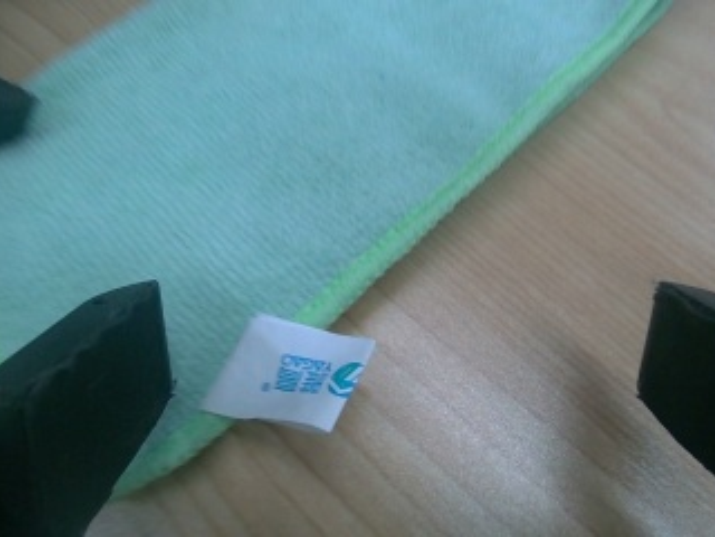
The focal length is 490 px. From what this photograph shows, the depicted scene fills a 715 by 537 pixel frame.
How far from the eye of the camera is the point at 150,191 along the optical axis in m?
0.127

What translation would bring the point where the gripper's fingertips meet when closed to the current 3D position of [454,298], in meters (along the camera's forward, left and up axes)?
(0.004, -0.014, -0.001)

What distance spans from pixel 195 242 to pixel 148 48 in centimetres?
7.4

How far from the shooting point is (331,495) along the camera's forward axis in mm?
98

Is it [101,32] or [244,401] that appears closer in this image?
[244,401]

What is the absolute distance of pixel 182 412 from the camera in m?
0.102

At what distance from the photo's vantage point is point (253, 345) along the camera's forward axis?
10.2 centimetres

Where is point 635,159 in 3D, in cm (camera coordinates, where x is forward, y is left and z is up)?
(13.4, -7.7, 3.0)

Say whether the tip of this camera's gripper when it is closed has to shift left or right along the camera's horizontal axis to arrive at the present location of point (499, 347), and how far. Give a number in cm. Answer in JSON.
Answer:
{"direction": "right", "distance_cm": 2.3}

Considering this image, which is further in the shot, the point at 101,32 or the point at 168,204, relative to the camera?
the point at 101,32

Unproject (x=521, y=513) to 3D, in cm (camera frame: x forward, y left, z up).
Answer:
(9.5, -3.2, -4.8)

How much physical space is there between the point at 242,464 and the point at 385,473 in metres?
0.030

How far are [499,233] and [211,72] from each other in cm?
9.7

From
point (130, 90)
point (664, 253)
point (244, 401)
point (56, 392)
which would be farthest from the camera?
point (130, 90)

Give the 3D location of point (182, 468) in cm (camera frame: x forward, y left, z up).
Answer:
(10.1, 3.7, -4.2)

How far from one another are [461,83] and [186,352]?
0.339 feet

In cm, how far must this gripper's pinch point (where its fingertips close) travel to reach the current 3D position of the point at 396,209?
2.3

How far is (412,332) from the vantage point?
11.3cm

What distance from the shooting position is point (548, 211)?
0.127 metres

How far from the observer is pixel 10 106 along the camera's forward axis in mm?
127

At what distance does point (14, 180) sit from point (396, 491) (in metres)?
0.125

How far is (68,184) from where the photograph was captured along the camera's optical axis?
0.129m

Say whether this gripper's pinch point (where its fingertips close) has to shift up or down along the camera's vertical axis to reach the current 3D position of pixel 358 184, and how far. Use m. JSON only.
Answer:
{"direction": "up", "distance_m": 0.028}

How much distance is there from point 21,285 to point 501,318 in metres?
0.115

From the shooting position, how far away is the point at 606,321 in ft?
0.370

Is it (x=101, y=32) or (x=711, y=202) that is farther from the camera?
(x=101, y=32)

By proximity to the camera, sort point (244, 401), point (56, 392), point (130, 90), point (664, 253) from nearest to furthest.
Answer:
point (56, 392) → point (244, 401) → point (664, 253) → point (130, 90)
